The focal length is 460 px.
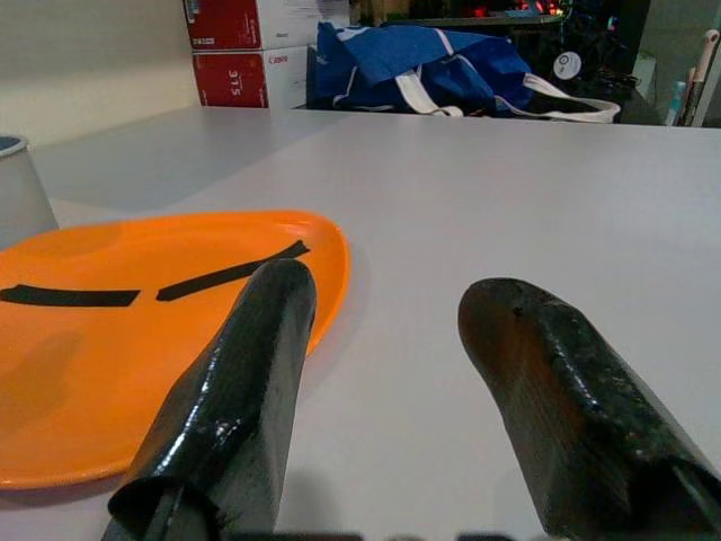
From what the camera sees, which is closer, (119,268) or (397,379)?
(397,379)

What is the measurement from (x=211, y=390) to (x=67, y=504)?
0.138 metres

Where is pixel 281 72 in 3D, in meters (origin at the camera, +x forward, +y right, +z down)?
(0.827, -0.143, -0.347)

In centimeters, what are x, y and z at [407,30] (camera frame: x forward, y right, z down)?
(78.9, 8.2, -40.4)

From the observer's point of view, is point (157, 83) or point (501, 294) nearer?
point (501, 294)

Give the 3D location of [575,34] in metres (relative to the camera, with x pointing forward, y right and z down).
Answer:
(0.866, 0.409, -0.437)

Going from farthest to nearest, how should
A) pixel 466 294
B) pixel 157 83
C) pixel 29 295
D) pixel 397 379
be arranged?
1. pixel 157 83
2. pixel 29 295
3. pixel 397 379
4. pixel 466 294

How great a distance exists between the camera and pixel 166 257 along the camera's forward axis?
309mm

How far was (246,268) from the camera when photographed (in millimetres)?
289

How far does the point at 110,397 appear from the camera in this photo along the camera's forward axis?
0.645 ft

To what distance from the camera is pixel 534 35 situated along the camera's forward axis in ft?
2.897

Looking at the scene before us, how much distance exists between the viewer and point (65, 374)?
8.30 inches

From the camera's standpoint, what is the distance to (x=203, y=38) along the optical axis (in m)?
0.811

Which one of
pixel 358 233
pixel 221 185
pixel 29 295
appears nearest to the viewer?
pixel 29 295

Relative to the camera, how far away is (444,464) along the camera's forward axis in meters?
0.159

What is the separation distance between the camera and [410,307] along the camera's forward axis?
24.8 centimetres

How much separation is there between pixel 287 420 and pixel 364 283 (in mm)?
193

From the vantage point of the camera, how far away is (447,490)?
0.493 ft

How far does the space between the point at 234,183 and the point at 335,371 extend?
299mm

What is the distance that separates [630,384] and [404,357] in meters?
0.151

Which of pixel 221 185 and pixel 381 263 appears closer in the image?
pixel 381 263

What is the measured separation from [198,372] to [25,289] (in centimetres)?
27.8

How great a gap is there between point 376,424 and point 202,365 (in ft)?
0.410
